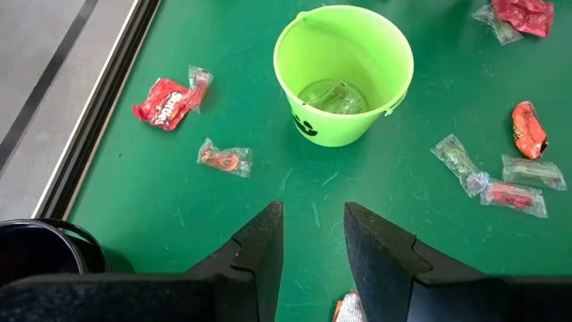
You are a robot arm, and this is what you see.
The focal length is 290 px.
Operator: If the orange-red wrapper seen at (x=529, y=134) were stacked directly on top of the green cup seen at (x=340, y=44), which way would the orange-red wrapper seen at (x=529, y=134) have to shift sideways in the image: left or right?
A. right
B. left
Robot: B
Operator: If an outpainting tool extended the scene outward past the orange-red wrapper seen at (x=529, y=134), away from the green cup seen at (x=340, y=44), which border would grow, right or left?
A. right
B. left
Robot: A
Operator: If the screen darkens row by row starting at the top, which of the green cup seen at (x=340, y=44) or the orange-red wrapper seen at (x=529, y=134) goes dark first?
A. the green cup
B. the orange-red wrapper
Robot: A
